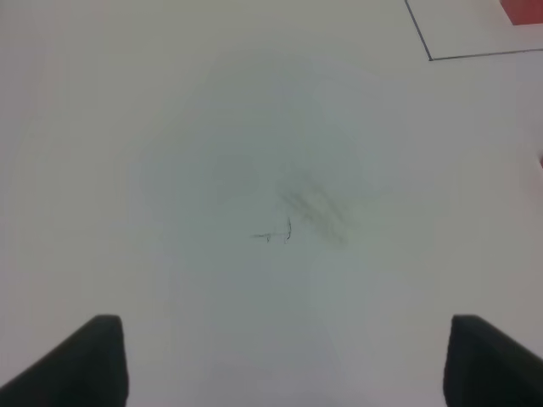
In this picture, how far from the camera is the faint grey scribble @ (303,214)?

16.0 inches.

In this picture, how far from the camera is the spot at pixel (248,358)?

13.6 inches.

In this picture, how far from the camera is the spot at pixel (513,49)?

20.0 inches.

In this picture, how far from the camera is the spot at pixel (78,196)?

16.4 inches.

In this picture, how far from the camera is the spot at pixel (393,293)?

14.6 inches.

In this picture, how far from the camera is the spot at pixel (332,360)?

13.6 inches.

